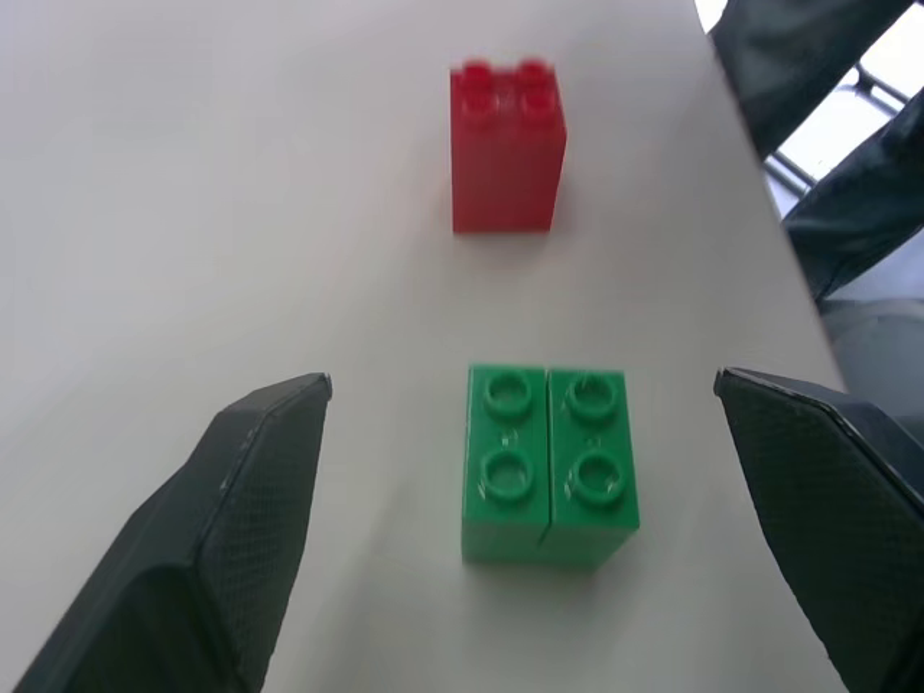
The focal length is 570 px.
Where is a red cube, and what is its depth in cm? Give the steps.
Pixel: (506, 111)
Endpoints: (507, 70), (509, 230)
Apparent span = sqrt((509 - 507)**2 + (230 - 70)**2) = 160 px
Physical span ~ 4.9 cm
Distance = focal length * physical span / apparent span = 570 * 4.9 / 160 = 17.5 cm
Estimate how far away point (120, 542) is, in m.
0.059
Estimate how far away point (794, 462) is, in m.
0.079
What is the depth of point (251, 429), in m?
0.071
